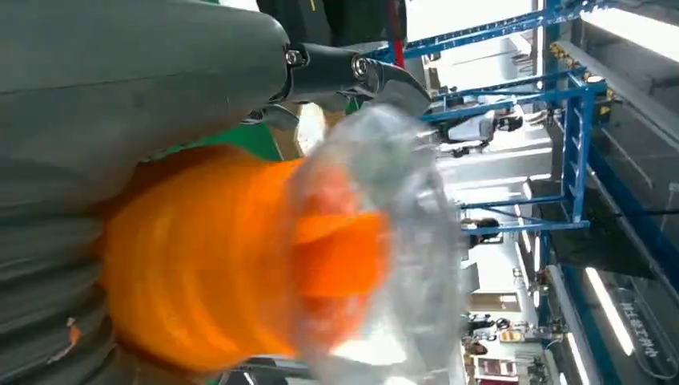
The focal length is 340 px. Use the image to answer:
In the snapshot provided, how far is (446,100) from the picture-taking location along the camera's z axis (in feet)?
9.431

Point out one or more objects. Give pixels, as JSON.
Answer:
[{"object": "bottle", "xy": [232, 257]}]

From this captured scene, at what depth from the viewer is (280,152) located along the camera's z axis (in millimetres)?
797
